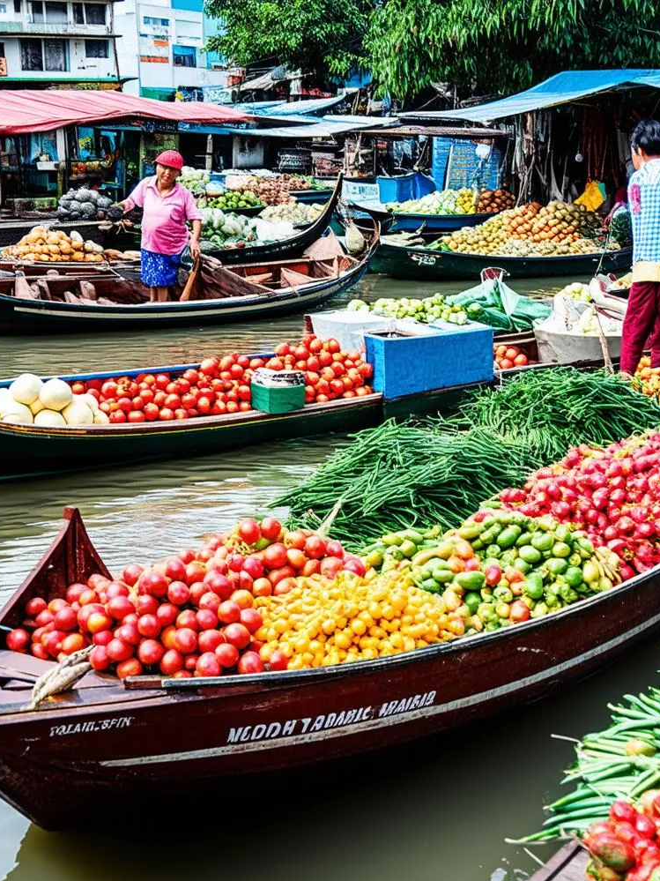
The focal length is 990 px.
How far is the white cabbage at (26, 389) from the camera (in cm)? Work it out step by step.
Opposite edges: (31, 374), (21, 403)
True size ≈ 20.9 cm
Apparent size = √((31 - 21)² + (403 - 374)²) = 31 px
Depth = focal length · true size / apparent size = 990 · 20.9 / 31 = 667.5 cm
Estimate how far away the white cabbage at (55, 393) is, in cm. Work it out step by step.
Opposite edges: (39, 395), (73, 395)
True size ≈ 22.9 cm
Apparent size = 73 - 39 = 34 px
Depth = focal length · true size / apparent size = 990 · 22.9 / 34 = 666.8 cm
